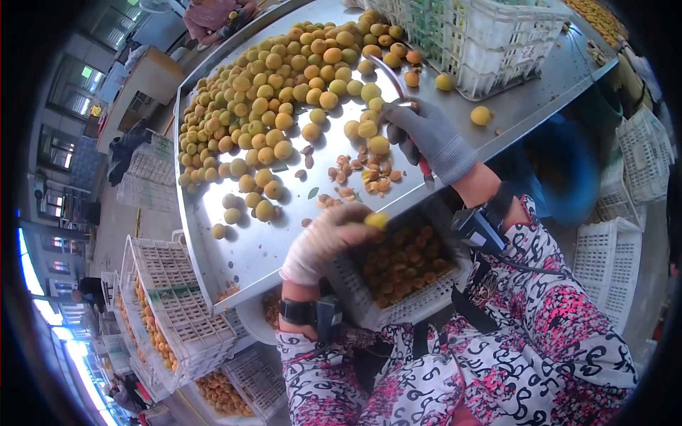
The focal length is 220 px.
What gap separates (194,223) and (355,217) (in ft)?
1.710

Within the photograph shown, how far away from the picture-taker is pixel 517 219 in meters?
0.207

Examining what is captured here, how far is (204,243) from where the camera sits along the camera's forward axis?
1.696ft

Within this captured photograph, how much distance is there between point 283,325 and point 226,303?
0.234 metres

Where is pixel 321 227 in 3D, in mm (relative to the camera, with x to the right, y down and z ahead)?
(-42, 18, 289)

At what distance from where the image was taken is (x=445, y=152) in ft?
0.678

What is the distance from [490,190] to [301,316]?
297 mm

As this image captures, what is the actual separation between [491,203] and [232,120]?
0.631 m

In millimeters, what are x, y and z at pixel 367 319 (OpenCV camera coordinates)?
(41, 294, 556)

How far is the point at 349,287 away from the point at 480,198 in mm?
460

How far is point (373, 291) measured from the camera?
2.425 ft

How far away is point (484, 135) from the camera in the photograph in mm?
387

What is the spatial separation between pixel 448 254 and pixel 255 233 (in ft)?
1.959

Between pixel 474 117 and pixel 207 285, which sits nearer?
pixel 474 117

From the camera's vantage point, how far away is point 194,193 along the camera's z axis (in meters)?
0.543

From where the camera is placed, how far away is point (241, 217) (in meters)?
0.495

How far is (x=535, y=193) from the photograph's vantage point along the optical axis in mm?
384

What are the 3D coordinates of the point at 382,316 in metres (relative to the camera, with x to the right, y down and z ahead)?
(0.095, 0.325, 0.631)

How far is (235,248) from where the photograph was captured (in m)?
0.490
